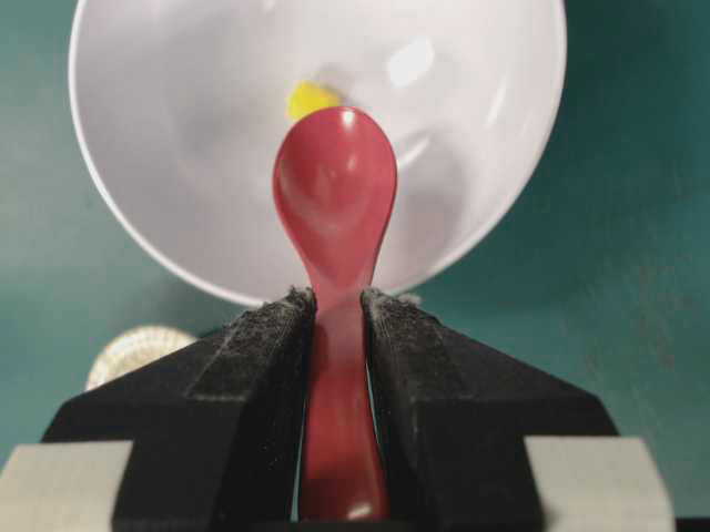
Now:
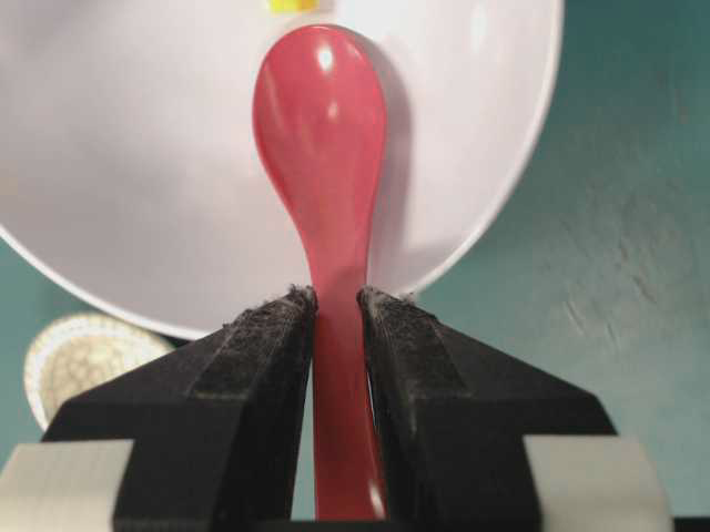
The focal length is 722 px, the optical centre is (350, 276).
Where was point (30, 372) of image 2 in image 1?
[94, 380]
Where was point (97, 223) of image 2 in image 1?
[186, 220]
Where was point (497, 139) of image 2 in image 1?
[518, 140]
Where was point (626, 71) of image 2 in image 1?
[634, 152]
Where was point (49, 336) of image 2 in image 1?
[118, 345]
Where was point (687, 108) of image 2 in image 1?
[688, 184]
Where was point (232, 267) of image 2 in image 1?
[291, 263]
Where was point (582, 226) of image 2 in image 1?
[601, 286]
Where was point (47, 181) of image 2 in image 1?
[153, 184]
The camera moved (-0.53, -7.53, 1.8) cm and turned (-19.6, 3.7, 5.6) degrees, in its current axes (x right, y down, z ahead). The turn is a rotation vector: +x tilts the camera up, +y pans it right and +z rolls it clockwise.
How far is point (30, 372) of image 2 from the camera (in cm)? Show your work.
Same point in image 1: (94, 380)
Lens distortion: small
Without the rotation = (94, 380) rotated by (19.6, -3.7, -5.6) degrees = (38, 158)
Shift in y = 158 - 372 = -214 px
Pixels from centre = 158 - 276 = -118 px
Depth = (focal length * move down - pixels from centre * move ahead) / shift = (722 * (-7.53) - (-118) * 1.8) / (-214) = (-5436.66 - (-212.4)) / (-214) = -5224.26 / (-214) = 24.4 cm
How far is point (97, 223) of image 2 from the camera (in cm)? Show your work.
Same point in image 1: (186, 220)
Lens distortion: small
Without the rotation = (186, 220) rotated by (19.6, -3.7, -5.6) degrees = (101, -28)
Shift in y = -28 - 223 = -251 px
Pixels from centre = -28 - 276 = -304 px
Depth = (focal length * move down - pixels from centre * move ahead) / shift = (722 * (-7.53) - (-304) * 1.8) / (-251) = (-5436.66 - (-547.2)) / (-251) = -4889.46 / (-251) = 19.5 cm
